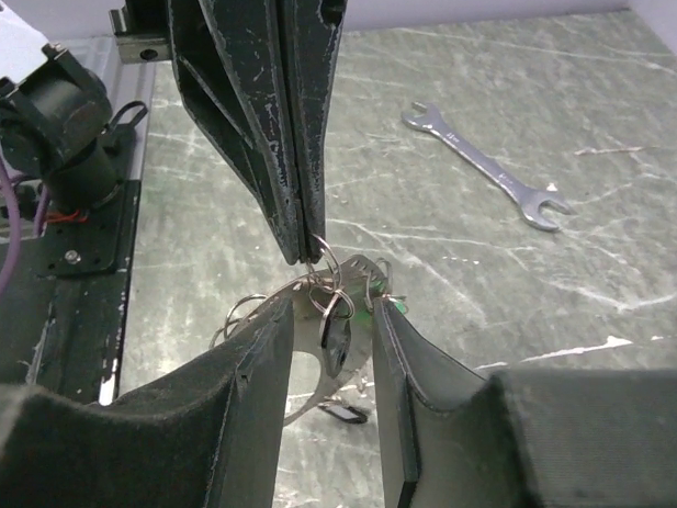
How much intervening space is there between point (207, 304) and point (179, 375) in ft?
1.158

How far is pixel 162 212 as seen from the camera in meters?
0.489

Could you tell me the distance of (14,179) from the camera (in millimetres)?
469

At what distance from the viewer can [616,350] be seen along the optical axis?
399 mm

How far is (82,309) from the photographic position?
425mm

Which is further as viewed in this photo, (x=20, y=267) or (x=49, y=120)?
(x=20, y=267)

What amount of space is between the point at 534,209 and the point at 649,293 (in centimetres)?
13.0

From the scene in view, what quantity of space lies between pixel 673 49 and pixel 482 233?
45.7 centimetres

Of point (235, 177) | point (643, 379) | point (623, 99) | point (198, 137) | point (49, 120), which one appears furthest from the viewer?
point (623, 99)

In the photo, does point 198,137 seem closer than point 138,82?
Yes

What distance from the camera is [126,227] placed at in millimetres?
474

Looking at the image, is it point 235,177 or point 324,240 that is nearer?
point 324,240

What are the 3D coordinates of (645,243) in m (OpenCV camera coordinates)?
(0.306, -0.011, 0.461)

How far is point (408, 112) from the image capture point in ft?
1.870

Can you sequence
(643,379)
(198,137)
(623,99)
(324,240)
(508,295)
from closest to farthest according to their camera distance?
1. (643,379)
2. (324,240)
3. (508,295)
4. (198,137)
5. (623,99)

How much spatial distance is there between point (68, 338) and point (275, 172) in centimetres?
35.0

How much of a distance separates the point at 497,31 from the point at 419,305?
18.38 inches

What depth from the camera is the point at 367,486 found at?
1.128 feet

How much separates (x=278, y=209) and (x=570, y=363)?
33.7 cm

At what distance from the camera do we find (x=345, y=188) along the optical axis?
504 millimetres

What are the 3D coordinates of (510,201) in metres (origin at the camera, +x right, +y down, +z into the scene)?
(0.181, -0.055, 0.493)

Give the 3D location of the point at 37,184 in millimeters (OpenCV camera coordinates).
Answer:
(-301, -69, 481)

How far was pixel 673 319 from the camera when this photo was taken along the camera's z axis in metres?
0.415
